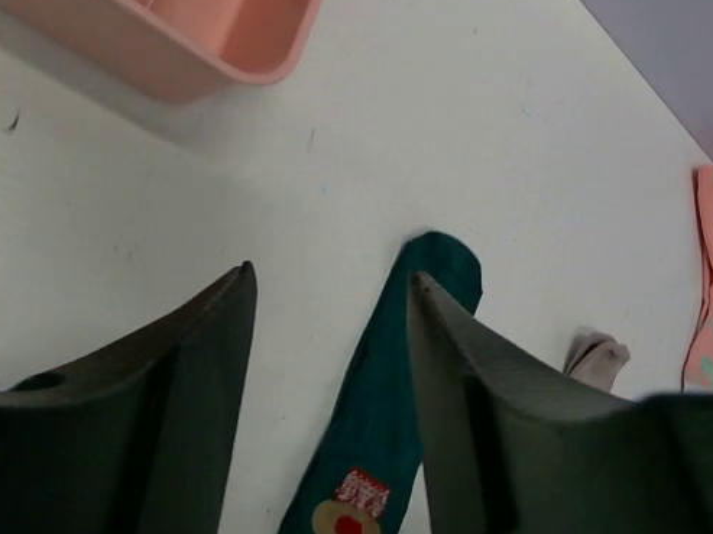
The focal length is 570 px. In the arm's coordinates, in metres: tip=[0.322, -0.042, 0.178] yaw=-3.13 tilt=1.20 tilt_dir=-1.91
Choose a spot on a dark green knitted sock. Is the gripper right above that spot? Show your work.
Dark green knitted sock: at (346, 511)
Spot straight below the gripper: (115, 296)
Gap right in the picture ≈ 0.144 m
Gap up in the picture ≈ -0.123 m
Picture right, in the arm's axes = (cos(yaw), sin(yaw)) = (cos(-3.13), sin(-3.13)) = (-1.000, -0.012)
Picture up, in the arm's axes = (-sin(yaw), cos(yaw)) = (0.012, -1.000)
Move = gap right × picture right + gap up × picture up = 0.144 × (-1.000, -0.012) + (-0.123) × (0.012, -1.000) = (-0.145, 0.121) m
Goal = tip + move = (0.322, -0.042) + (-0.145, 0.121) = (0.177, 0.079) m
Length of the move = √((-0.145)² + 0.121²) = 0.189 m
Lined up (within 0.02 m)? 0.189 ≥ 0.02, so no
